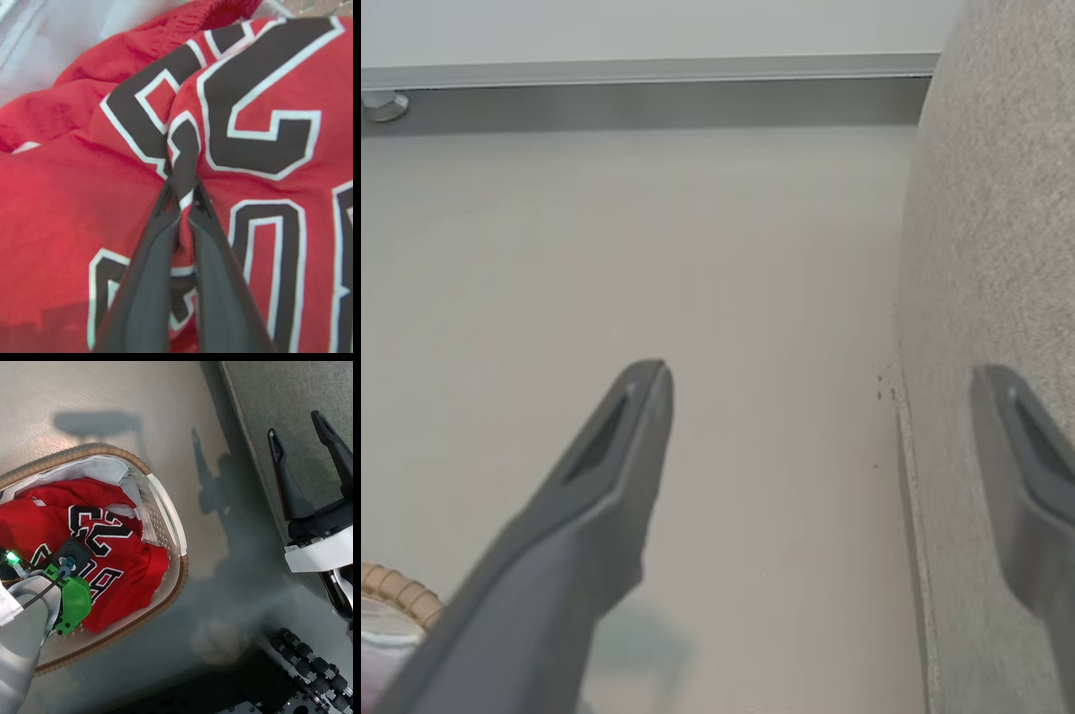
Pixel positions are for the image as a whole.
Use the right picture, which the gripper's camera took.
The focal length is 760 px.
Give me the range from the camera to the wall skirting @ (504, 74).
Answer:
0.583 m
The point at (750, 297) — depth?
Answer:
0.517 m
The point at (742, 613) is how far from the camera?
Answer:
0.398 m
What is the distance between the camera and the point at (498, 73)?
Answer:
0.582 m
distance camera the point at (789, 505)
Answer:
0.429 m
